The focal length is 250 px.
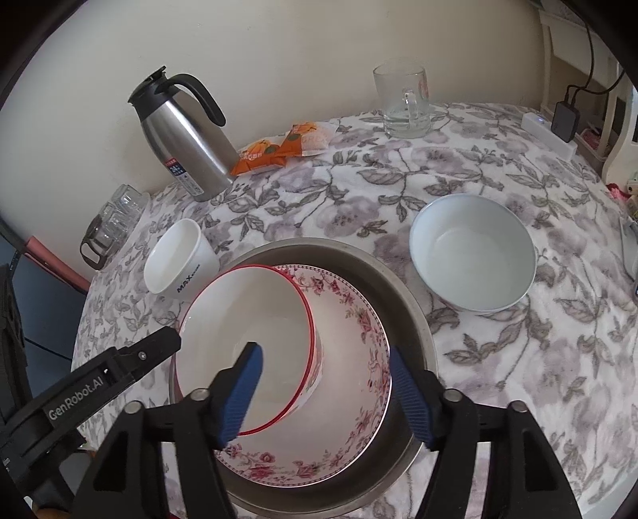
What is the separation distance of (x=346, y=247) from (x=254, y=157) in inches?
11.31

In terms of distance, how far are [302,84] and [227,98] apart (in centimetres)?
16.6

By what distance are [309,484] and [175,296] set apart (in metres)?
0.265

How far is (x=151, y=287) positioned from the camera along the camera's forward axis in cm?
27.0

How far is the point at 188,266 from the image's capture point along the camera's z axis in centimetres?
26.1

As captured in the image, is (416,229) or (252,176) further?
(252,176)

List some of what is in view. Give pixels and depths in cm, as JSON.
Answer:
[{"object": "pink-flowered plate", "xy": [359, 399], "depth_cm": 16.2}, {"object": "red-rimmed white bowl", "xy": [233, 311], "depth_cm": 19.5}, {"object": "round steel basin", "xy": [415, 319], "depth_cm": 15.3}]

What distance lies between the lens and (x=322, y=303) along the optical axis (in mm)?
206

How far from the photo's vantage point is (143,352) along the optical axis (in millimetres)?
111

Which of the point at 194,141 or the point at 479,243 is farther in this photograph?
the point at 194,141

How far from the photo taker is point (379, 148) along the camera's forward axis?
33.2 cm

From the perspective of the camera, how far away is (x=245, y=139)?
489 millimetres

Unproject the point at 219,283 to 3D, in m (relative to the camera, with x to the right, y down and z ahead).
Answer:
(-0.080, 0.001, 0.176)

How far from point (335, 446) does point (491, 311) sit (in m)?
0.149

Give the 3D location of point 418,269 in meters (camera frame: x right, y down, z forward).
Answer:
(0.072, -0.009, 0.176)

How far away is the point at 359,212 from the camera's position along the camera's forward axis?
287 millimetres

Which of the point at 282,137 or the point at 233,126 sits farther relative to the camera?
the point at 233,126

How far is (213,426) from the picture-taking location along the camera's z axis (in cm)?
6.2
